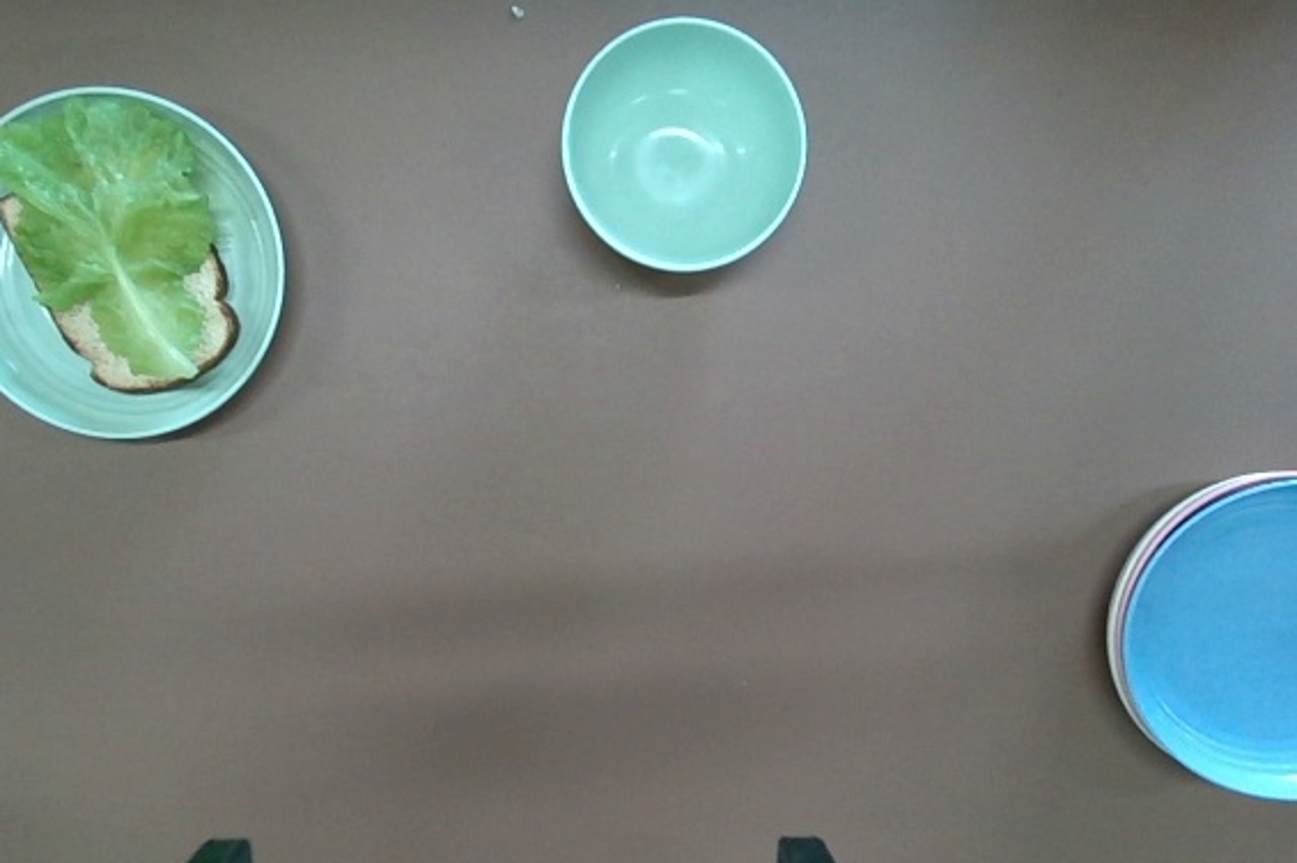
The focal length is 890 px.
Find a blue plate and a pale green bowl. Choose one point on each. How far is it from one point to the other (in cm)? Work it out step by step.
Blue plate: pixel (1206, 666), depth ≈ 57.8 cm
Pale green bowl: pixel (682, 127), depth ≈ 52.2 cm
Offset in the image plane ≈ 47.9 cm
Depth offset = 57.8 − 52.2 = 5.6 cm
Straight-line distance = √(offset in the image plane² + depth offset²) = √(47.9² + 5.6²) = 48.2 cm
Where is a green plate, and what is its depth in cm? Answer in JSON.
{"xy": [8, 333], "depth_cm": 53.1}
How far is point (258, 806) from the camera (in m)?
0.58
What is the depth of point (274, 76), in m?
0.53
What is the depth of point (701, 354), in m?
0.55
